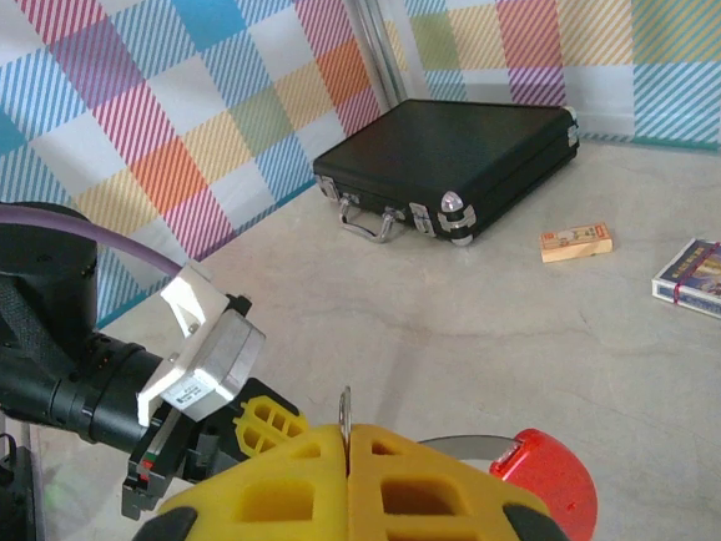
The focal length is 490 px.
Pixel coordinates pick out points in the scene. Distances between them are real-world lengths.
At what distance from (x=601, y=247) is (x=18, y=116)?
691mm

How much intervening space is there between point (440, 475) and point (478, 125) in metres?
0.580

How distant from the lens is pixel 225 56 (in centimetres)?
72.6

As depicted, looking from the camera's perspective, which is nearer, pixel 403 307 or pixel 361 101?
pixel 403 307

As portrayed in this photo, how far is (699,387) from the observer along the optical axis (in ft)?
1.067

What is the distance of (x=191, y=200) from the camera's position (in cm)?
76.1

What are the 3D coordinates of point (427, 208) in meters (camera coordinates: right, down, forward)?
(0.070, -0.065, 0.523)

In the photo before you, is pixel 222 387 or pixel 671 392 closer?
pixel 222 387

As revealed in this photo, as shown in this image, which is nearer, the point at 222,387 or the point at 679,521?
the point at 222,387

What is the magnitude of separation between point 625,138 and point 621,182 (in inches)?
4.97

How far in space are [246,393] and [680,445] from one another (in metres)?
0.262

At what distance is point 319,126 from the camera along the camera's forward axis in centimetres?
85.5

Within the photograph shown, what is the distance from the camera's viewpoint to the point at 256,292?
0.610 meters

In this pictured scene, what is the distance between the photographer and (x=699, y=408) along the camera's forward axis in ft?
1.031

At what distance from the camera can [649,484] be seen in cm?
29.0

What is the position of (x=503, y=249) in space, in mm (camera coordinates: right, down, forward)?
(145, -21, 505)

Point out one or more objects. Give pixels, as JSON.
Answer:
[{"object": "keyring", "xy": [543, 483]}]

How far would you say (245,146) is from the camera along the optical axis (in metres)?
0.786
